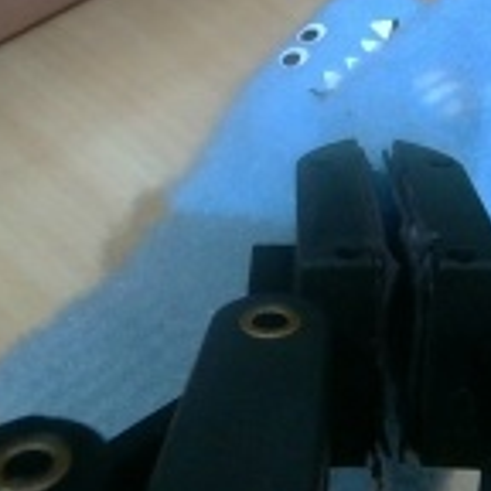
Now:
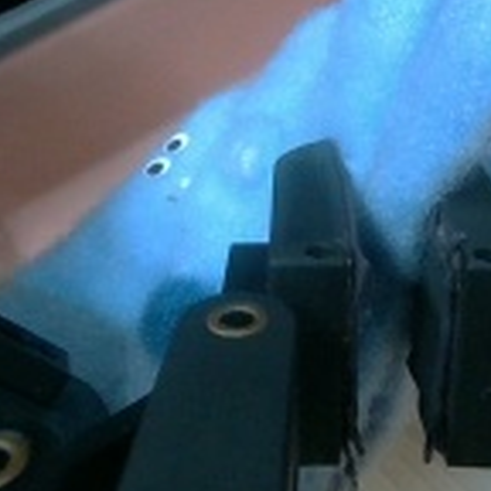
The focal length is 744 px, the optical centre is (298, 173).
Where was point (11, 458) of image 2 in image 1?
on the gripper
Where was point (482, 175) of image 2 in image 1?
on the gripper
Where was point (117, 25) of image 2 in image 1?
out of view
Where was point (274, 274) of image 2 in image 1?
on the gripper
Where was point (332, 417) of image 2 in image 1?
on the gripper
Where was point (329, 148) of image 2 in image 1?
moved
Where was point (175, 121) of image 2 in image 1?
out of view
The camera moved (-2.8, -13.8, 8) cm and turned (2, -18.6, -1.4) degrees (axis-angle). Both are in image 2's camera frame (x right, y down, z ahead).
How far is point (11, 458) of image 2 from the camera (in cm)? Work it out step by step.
Same point in image 1: it moves with the camera, so can't triangulate
Depth ≈ 5.7 cm
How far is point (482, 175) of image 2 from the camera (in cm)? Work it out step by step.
Same point in image 1: it moves with the camera, so can't triangulate
Depth ≈ 9.2 cm
